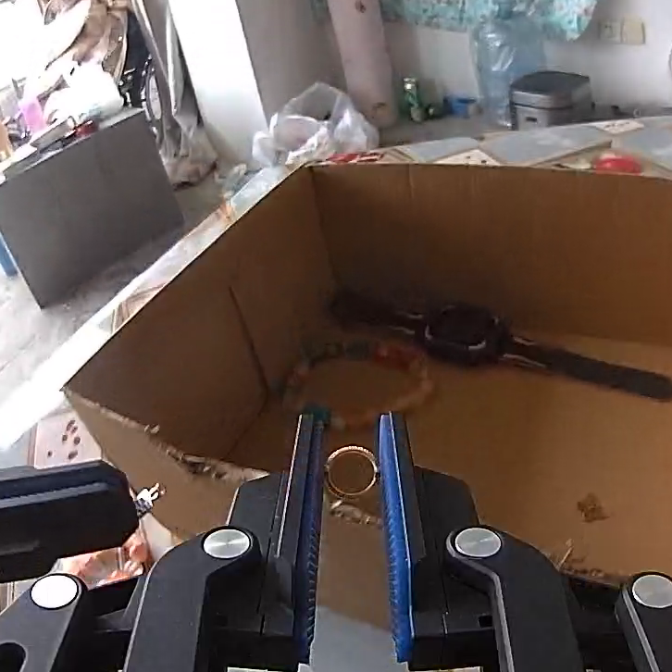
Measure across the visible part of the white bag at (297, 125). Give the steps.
Physical size: about 34.3 cm
Opposite edges: (257, 133), (361, 113)
Size in the image = sqrt((361 - 257)^2 + (133 - 113)^2) = 106 px
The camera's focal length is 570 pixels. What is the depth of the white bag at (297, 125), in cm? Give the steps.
Distance from the camera = focal length * physical size / size in the image = 570 * 34.3 / 106 = 184.4 cm
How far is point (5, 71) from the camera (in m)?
2.191
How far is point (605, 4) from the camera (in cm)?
174.2
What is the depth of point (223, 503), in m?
0.186
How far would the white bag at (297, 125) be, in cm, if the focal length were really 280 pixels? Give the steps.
Distance from the camera = focal length * physical size / size in the image = 280 * 34.3 / 106 = 90.6 cm
